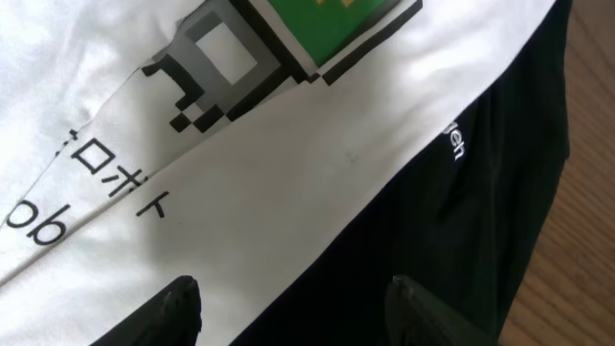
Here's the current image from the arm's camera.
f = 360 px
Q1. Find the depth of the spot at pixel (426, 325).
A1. Approx. 2.8 inches

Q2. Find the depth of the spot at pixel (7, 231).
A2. Approx. 4.7 inches

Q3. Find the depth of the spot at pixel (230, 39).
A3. Approx. 5.7 inches

